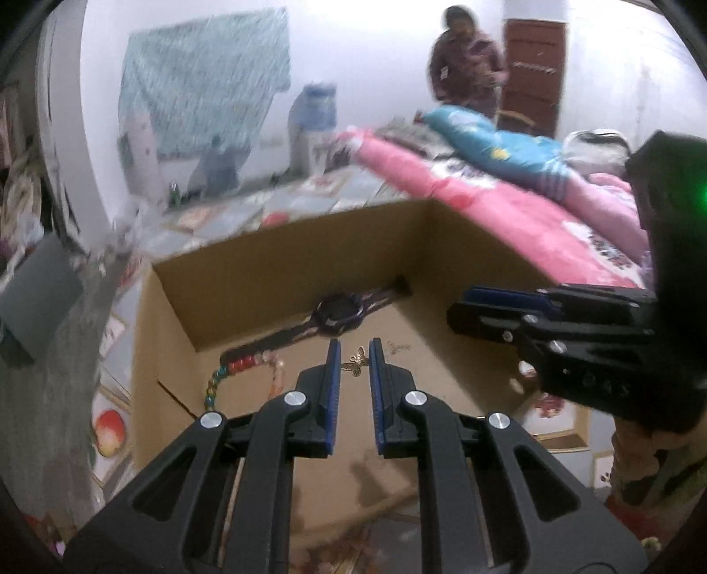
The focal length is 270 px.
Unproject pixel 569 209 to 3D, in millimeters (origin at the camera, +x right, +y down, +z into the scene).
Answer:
(542, -183, 512)

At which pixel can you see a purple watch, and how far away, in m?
(338, 311), 0.285 m

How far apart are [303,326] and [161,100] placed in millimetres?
2154

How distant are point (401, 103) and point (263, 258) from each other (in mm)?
2405

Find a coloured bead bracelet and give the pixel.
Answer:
[239,368]

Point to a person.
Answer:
(469, 75)

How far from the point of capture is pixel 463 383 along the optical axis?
9.08 inches

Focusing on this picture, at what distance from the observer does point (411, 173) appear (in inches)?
23.34

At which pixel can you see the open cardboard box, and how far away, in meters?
(309, 270), 0.266 meters

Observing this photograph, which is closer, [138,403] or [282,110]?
[138,403]

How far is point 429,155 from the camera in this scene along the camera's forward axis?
2.244 ft

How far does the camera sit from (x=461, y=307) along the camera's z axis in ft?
0.450

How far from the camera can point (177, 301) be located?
0.695 ft

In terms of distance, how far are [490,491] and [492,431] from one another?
0.019m

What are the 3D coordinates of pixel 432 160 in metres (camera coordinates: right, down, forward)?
(0.212, -0.334, 0.677)

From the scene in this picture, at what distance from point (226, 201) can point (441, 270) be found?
1.601ft

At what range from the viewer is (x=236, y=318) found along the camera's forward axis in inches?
10.01

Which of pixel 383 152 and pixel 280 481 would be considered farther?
pixel 383 152

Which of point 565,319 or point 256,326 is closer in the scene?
point 565,319

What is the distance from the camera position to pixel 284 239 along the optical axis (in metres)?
0.234

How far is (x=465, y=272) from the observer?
26.9 cm

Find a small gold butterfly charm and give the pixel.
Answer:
[356,363]
